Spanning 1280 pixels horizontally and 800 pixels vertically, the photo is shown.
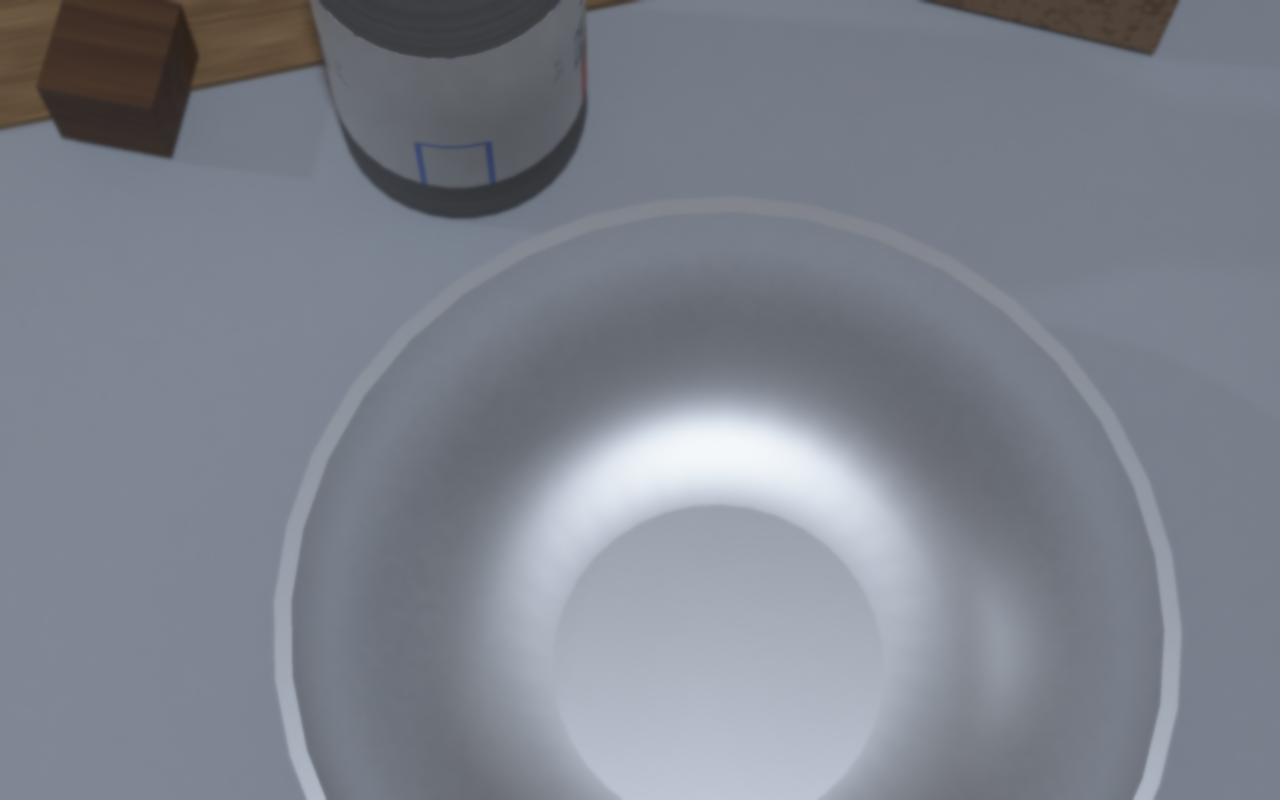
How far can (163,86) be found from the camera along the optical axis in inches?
19.14

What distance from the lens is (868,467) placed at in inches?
18.85

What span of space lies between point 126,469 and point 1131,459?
0.19 m

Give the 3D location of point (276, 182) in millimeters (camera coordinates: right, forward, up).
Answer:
(-73, 504, 44)

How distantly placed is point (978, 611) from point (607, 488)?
0.243 feet

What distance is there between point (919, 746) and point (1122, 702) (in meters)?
0.04

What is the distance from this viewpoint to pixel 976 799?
45.6 centimetres

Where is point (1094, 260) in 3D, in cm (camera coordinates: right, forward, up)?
(9.1, 50.0, 2.8)

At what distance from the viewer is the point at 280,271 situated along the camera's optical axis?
49.8 centimetres

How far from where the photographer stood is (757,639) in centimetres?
47.1

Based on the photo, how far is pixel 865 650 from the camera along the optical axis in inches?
18.53

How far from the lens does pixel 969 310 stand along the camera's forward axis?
0.46 metres

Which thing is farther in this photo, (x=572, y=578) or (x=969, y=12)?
(x=969, y=12)

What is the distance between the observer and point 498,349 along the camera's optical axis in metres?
0.47

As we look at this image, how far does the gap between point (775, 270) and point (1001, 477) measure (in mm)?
57

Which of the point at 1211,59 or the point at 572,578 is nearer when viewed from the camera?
the point at 572,578
